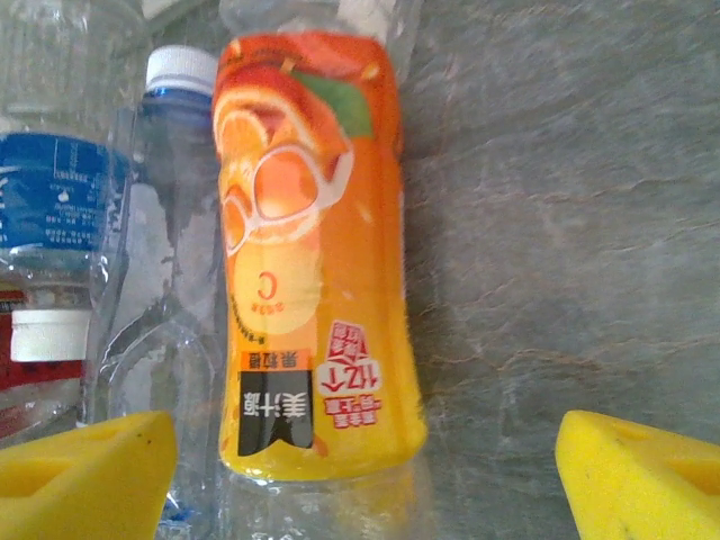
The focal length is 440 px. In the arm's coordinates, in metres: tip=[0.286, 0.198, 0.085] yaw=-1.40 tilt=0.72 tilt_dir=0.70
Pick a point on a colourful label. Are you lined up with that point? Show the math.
Colourful label: pixel (323, 396)
Spot straight below the gripper: (404, 412)
Gap right in the image ≈ -0.016 m
Gap up in the image ≈ 0.005 m
Image right, in the arm's axes = (cos(yaw), sin(yaw)) = (cos(-1.40), sin(-1.40)) = (0.170, -0.985)
Image up, in the arm's axes = (-sin(yaw), cos(yaw)) = (0.985, 0.170)
Move = gap right × image right + gap up × image up = -0.016 × (0.170, -0.985) + 0.005 × (0.985, 0.170) = (0.002, 0.017) m
Goal = tip + move = (0.286, 0.198) + (0.002, 0.017) = (0.288, 0.215) m
Distance to move = √(0.002² + 0.017²) = 0.017 m
Lined up (within 0.02 m)? 0.017 < 0.02, so yes
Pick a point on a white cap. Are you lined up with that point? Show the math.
White cap: pixel (46, 334)
Spot straight below the gripper: (404, 412)
Gap right in the image ≈ -0.149 m
Gap up in the image ≈ 0.020 m
Image right, in the arm's axes = (cos(yaw), sin(yaw)) = (cos(-1.40), sin(-1.40)) = (0.170, -0.985)
Image up, in the arm's axes = (-sin(yaw), cos(yaw)) = (0.985, 0.170)
Move = gap right × image right + gap up × image up = -0.149 × (0.170, -0.985) + 0.020 × (0.985, 0.170) = (-0.006, 0.150) m
Goal = tip + move = (0.286, 0.198) + (-0.006, 0.150) = (0.280, 0.348) m
Distance to move = √((-0.006)² + 0.150²) = 0.150 m
Lined up (within 0.02 m)? 0.150 ≥ 0.02, so no
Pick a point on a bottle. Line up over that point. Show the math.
Bottle: pixel (159, 317)
Spot straight below the gripper: (404, 412)
Gap right in the image ≈ -0.110 m
Gap up in the image ≈ 0.026 m
Image right, in the arm's axes = (cos(yaw), sin(yaw)) = (cos(-1.40), sin(-1.40)) = (0.170, -0.985)
Image up, in the arm's axes = (-sin(yaw), cos(yaw)) = (0.985, 0.170)
Move = gap right × image right + gap up × image up = -0.110 × (0.170, -0.985) + 0.026 × (0.985, 0.170) = (0.007, 0.113) m
Goal = tip + move = (0.286, 0.198) + (0.007, 0.113) = (0.293, 0.311) m
Distance to move = √(0.007² + 0.113²) = 0.113 m
Lined up before moving (within 0.02 m)? 0.113 ≥ 0.02, so no
